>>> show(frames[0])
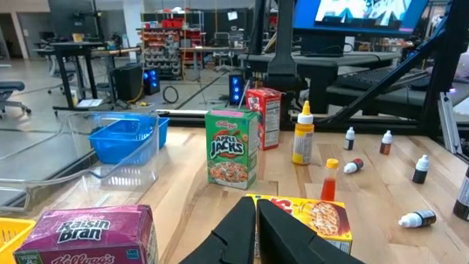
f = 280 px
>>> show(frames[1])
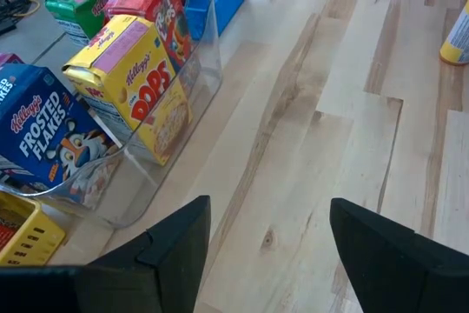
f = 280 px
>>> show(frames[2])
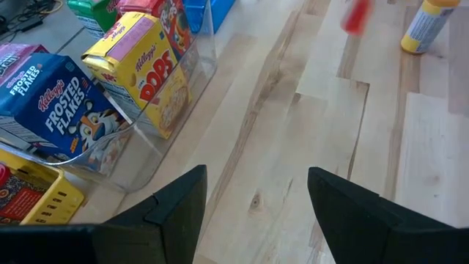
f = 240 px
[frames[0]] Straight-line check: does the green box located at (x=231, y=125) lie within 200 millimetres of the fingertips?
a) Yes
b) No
b
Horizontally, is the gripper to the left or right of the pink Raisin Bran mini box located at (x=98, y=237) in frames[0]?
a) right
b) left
a
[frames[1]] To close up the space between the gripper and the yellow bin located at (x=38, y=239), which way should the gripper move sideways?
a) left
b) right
a
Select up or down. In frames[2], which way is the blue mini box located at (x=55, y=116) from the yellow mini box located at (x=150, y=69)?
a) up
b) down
b
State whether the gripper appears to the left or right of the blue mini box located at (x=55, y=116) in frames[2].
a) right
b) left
a
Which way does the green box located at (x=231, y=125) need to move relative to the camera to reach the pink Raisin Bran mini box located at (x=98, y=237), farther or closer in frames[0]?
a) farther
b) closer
b
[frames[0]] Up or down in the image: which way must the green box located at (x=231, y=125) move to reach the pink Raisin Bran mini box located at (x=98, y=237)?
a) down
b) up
a
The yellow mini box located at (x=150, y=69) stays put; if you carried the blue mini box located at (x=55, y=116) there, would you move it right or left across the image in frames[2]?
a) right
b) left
a
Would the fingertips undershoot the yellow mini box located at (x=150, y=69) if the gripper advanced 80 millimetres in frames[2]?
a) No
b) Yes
b
